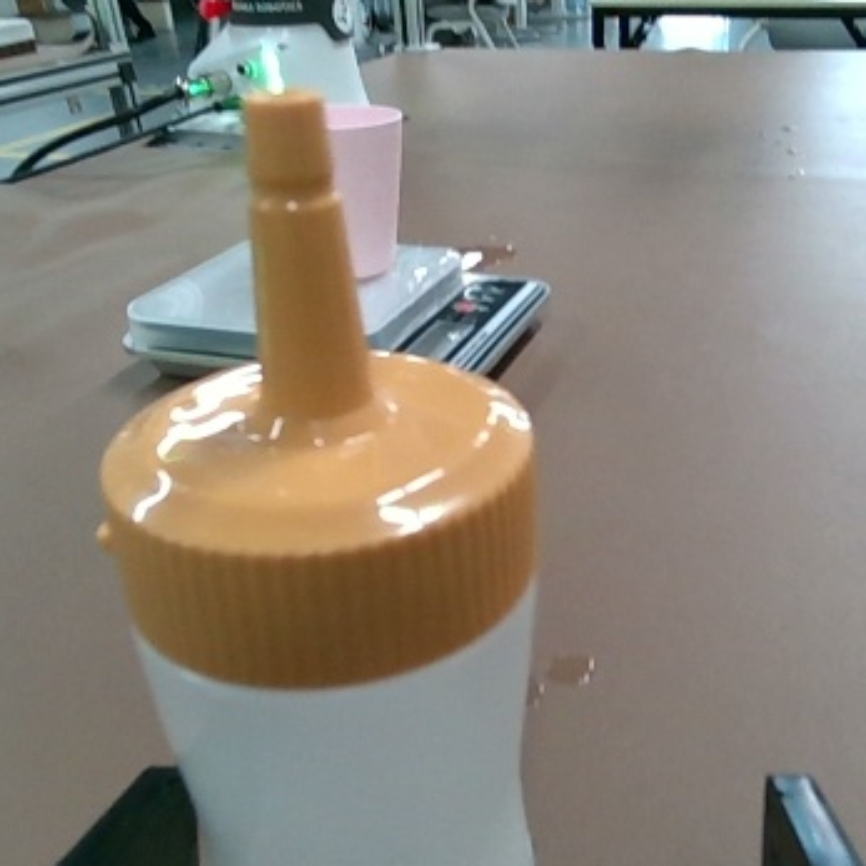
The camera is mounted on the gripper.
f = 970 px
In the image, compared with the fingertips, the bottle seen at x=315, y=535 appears higher.
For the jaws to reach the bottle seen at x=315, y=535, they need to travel 13 millimetres left, 58 millimetres up and 62 millimetres back.
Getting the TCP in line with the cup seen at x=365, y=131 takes 80 millimetres left and 177 millimetres up.
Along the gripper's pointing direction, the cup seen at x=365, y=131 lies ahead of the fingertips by 344 millimetres.
